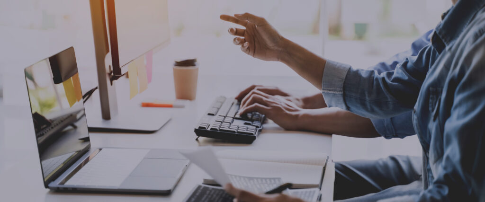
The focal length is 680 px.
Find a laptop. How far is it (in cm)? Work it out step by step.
Pixel: (76, 143)
Opposite edges: (24, 72), (168, 194)
Apparent size = √((168 - 24)² + (194 - 72)²) = 189 px
True size ≈ 40.6 cm
Depth = focal length × true size / apparent size = 680 × 40.6 / 189 = 146.1 cm
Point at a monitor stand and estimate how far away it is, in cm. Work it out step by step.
Pixel: (129, 121)
Opposite edges: (88, 124), (170, 118)
Apparent size = √((170 - 88)² + (124 - 118)²) = 82 px
True size ≈ 22.3 cm
Depth = focal length × true size / apparent size = 680 × 22.3 / 82 = 184.9 cm
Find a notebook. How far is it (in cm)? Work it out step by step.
Pixel: (274, 166)
Opposite edges: (220, 162), (324, 169)
Apparent size = √((324 - 220)² + (169 - 162)²) = 104 px
True size ≈ 22.8 cm
Depth = focal length × true size / apparent size = 680 × 22.8 / 104 = 149.1 cm
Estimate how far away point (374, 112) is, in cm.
172.8
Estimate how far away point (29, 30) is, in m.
2.199
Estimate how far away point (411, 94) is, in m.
1.701
